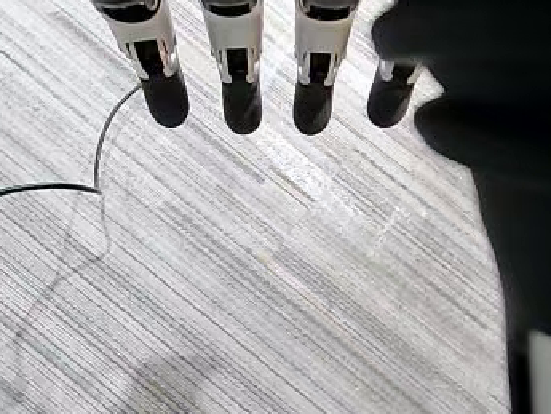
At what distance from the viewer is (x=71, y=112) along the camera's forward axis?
0.679 meters

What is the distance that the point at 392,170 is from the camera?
33.41 inches

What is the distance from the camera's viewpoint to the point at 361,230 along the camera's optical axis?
30.15 inches

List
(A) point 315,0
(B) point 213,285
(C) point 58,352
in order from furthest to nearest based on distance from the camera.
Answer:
(B) point 213,285
(C) point 58,352
(A) point 315,0

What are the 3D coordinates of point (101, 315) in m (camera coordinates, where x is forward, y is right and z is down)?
(0.576, -0.208, 0.130)

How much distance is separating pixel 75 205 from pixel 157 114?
1.668 feet

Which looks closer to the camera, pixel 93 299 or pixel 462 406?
pixel 93 299

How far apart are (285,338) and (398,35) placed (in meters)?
0.612

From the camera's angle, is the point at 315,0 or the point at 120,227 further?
the point at 120,227

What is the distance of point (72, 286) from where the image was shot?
57.9 centimetres

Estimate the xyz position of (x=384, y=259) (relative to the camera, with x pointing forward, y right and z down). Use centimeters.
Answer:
(75.5, 17.0, 8.3)

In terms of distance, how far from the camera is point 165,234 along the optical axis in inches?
25.51

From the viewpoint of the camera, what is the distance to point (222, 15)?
0.133 meters

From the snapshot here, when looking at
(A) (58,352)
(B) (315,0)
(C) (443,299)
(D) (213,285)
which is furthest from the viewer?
(C) (443,299)

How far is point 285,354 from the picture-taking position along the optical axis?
2.075ft

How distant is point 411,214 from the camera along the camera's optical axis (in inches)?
32.14

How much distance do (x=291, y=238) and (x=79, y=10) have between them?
1.629 ft

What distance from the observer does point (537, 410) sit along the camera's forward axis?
64mm

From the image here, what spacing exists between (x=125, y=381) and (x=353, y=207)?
1.394 feet

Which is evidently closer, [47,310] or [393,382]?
[47,310]

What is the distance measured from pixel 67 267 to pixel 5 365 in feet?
0.403

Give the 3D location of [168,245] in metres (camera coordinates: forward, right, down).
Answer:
(0.643, -0.143, 0.052)

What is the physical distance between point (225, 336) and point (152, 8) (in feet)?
1.781
